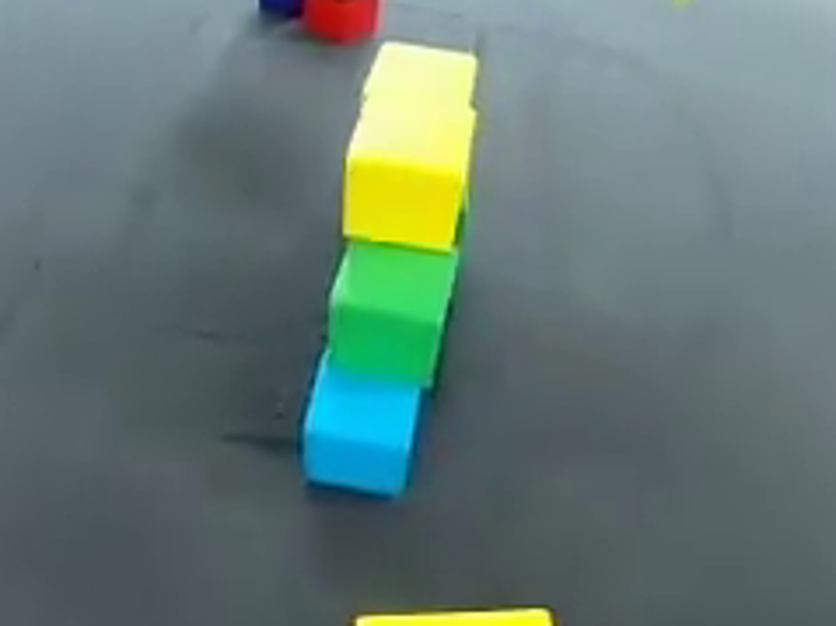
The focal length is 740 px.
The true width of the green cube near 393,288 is 3.1cm.
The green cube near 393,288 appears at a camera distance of 19.2cm.
